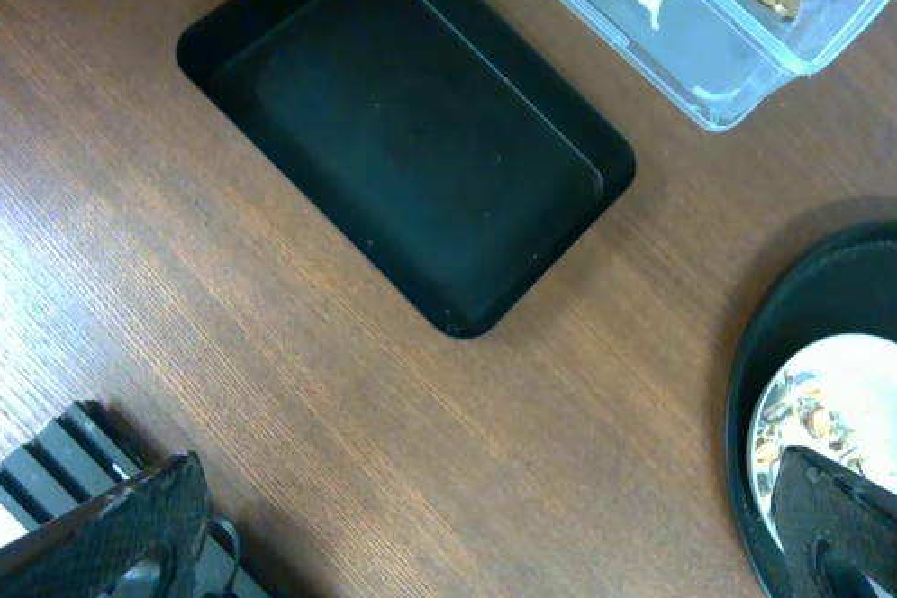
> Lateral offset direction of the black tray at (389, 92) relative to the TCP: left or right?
left
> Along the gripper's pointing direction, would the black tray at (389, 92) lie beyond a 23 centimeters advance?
yes
